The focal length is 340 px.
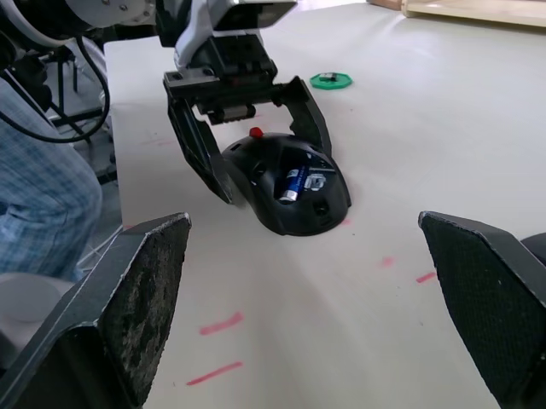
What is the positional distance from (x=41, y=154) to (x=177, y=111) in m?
0.478

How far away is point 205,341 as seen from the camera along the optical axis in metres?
0.150

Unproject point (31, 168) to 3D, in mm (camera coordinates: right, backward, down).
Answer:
(-410, -556, -55)

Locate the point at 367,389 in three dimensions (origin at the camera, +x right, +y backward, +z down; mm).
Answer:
(35, -127, 73)

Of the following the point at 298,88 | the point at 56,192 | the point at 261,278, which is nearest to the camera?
the point at 261,278

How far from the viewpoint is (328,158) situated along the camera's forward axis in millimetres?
217

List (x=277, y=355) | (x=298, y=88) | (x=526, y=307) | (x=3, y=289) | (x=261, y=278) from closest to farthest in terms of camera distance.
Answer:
(x=526, y=307) → (x=277, y=355) → (x=261, y=278) → (x=298, y=88) → (x=3, y=289)

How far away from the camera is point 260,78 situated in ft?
0.759

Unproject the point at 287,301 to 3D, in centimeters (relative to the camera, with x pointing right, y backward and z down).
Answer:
(0.6, -16.5, 5.0)

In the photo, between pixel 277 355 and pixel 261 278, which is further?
pixel 261 278

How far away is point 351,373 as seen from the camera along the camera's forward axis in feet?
0.438

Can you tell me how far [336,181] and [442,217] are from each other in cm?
11.8

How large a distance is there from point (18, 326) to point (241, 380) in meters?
0.280

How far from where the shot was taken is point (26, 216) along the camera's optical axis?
614 mm

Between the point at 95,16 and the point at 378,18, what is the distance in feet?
2.057

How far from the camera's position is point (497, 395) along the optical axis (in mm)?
68

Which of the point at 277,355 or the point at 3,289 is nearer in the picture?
the point at 277,355

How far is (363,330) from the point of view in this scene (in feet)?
0.490

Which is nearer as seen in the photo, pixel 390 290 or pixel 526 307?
pixel 526 307

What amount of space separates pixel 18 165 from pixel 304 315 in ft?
1.939

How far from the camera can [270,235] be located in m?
0.206

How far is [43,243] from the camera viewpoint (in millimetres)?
641

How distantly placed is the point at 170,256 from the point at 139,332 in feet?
0.074
